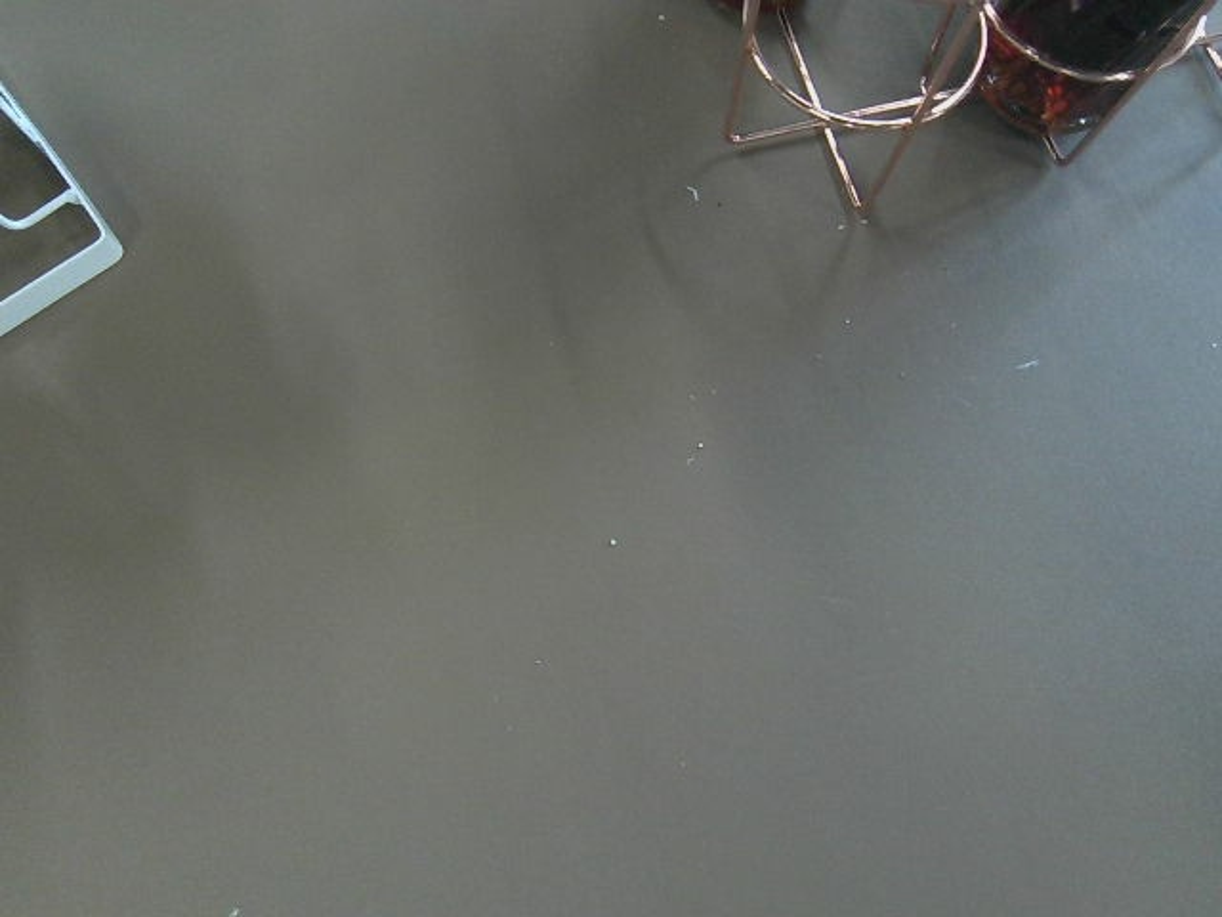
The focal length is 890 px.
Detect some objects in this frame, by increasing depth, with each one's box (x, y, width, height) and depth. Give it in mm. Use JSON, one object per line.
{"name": "dark red glass jar", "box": [980, 0, 221, 134], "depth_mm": 314}
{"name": "white plastic frame", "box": [0, 84, 124, 250], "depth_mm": 338}

